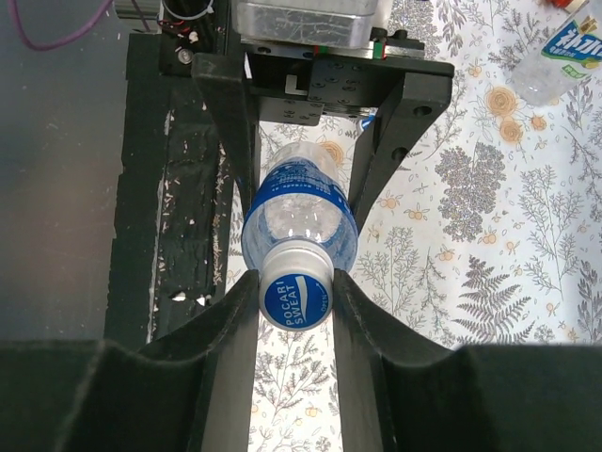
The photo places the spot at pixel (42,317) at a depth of forty-four centimetres.
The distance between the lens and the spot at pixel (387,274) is forty-five centimetres.
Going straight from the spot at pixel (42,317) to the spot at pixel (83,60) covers thirty-three centimetres.
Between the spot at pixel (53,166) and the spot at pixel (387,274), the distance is forty-four centimetres.
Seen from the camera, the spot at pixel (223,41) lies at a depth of forty-eight centimetres.
